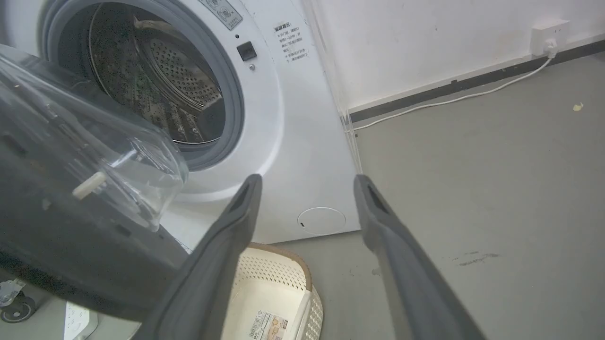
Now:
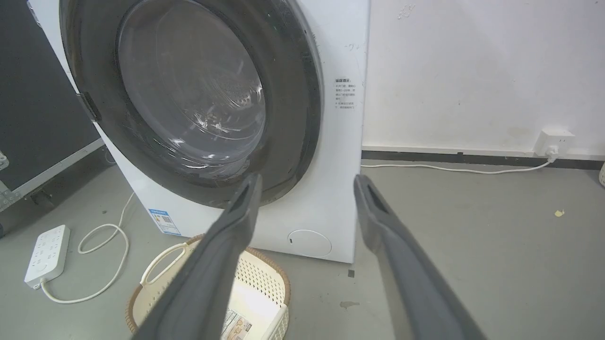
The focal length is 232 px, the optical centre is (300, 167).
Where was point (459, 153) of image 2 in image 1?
[453, 81]
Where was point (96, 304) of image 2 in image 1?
out of view
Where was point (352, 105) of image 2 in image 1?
[304, 52]
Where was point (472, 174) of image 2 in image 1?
[474, 98]
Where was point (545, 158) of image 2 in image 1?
[545, 56]
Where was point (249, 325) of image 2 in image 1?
[285, 321]
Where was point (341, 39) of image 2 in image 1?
out of view
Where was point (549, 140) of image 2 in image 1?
[543, 34]
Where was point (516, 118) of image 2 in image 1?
[502, 23]
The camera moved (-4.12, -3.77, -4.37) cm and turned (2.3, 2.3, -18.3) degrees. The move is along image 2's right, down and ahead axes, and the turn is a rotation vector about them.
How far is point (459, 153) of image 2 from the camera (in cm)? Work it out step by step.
In image 1: (453, 81)
Lens distortion: small
With the camera's turn undone = (453, 81) rotated by (-2.3, -2.3, 18.3) degrees = (456, 142)
Disparity in y = 142 - 153 = -11 px
Pixels from centre = 142 - 167 = -25 px
Depth = (focal length * move down - pixels from centre * move ahead) / disparity = (232 * (-3.77) - (-25) * (-4.37)) / (-11) = (-874.64 - 109.25) / (-11) = -983.89 / (-11) = 89.4 cm
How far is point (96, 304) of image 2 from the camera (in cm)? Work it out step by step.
In image 1: out of view, so can't triangulate
Depth by eye ~ 59.9 cm
